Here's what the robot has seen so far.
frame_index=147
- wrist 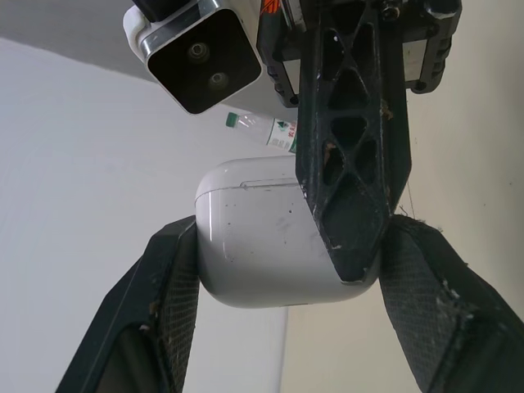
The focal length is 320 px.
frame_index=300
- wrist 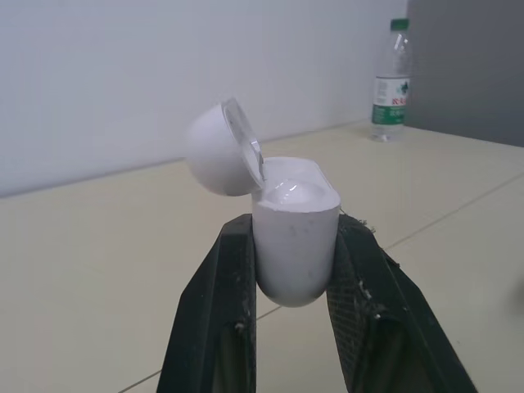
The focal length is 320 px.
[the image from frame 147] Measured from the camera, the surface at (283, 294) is 86mm away.
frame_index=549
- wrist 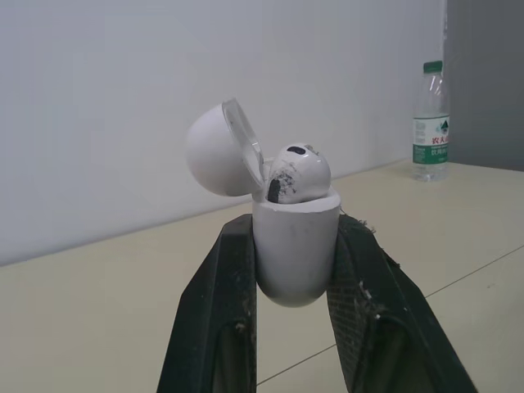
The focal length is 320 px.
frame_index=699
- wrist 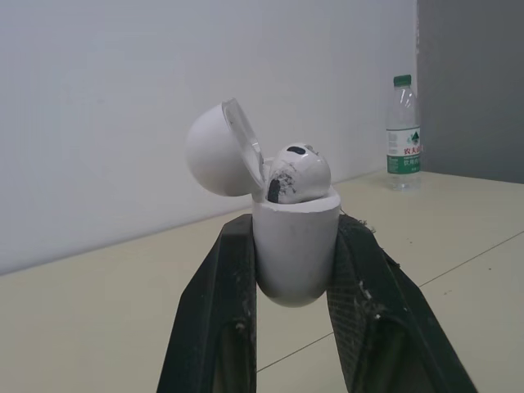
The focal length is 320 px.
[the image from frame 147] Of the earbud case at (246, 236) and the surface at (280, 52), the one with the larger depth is the surface at (280, 52).
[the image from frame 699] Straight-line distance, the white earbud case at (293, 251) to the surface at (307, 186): 15mm.
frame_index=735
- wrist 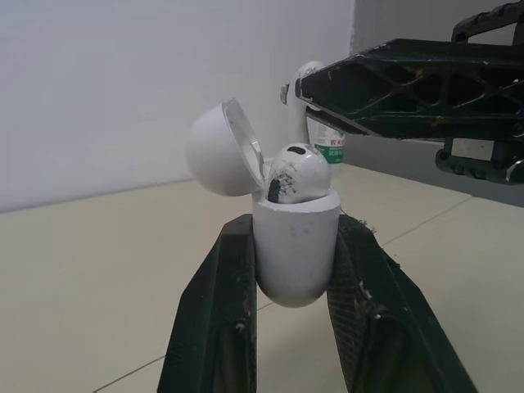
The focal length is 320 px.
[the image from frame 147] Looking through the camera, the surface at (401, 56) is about 87mm away.
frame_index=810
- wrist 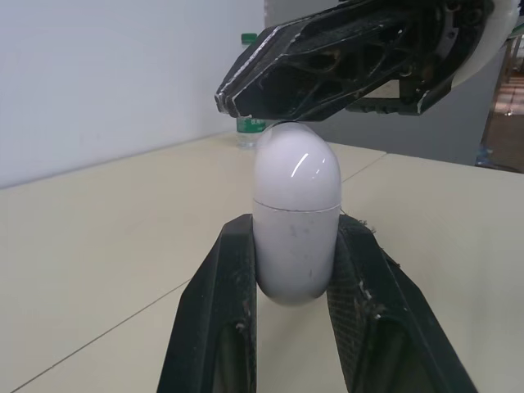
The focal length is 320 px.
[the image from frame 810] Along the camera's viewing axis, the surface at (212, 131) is 771mm out.
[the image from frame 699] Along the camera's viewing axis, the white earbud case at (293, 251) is 73mm out.
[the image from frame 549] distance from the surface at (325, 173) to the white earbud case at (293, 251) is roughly 20mm
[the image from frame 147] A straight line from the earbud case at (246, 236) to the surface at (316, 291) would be 24mm long.
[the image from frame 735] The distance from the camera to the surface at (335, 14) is 777mm.
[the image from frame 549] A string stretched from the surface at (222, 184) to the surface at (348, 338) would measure 43mm.
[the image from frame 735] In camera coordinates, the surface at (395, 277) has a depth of 65mm.
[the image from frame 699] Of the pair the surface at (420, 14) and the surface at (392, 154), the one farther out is the surface at (420, 14).
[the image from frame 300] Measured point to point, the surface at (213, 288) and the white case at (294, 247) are 20mm apart.
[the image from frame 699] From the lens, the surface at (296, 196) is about 73mm away.
